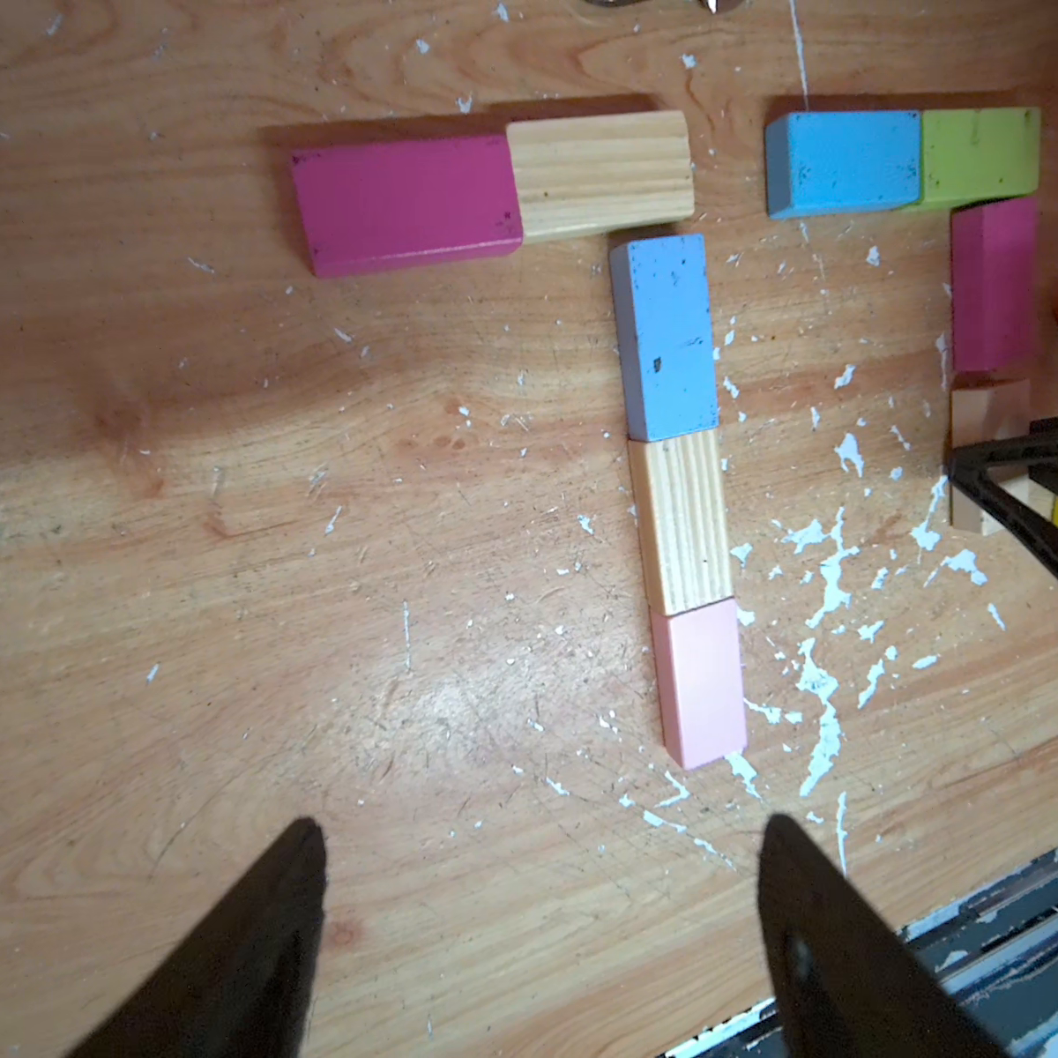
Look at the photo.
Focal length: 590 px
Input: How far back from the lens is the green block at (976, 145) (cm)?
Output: 22.4 cm from the camera.
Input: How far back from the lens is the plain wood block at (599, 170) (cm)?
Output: 18.0 cm from the camera.
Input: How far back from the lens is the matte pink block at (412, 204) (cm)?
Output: 16.5 cm from the camera.
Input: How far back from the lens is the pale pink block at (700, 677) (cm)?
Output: 22.2 cm from the camera.
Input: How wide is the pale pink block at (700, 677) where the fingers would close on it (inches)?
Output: About 1.3 in.
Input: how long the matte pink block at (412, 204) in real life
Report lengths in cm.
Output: That's around 5.9 cm.
